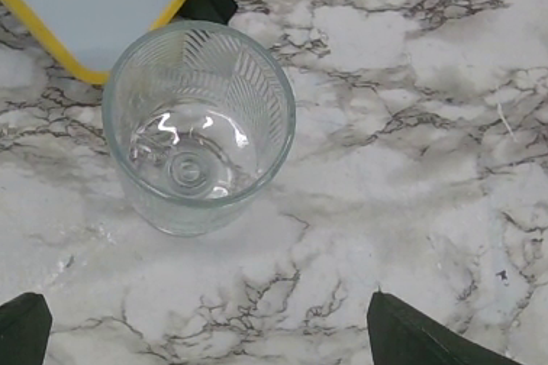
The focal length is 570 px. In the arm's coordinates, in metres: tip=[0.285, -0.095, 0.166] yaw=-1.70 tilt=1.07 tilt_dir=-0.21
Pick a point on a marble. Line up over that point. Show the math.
Marble: at (482, 38)
Where the gripper would land: (180, 324)
Error right in the image ≈ 0.180 m
Error up in the image ≈ 0.174 m
Image right, in the arm's axes = (cos(yaw), sin(yaw)) = (cos(-1.70), sin(-1.70)) = (-0.129, -0.992)
Image up, in the arm's axes = (-sin(yaw), cos(yaw)) = (0.992, -0.129)
Move = error right * image right + error up * image up = 0.180 * (-0.129, -0.992) + 0.174 * (0.992, -0.129) = (0.149, -0.201) m
Goal = tip + move = (0.285, -0.095) + (0.149, -0.201) = (0.434, -0.296) m
Distance to move = sqrt(0.149^2 + (-0.201)^2) = 0.250 m
Already lined up (within 0.02 m)? 0.250 >= 0.02, so no
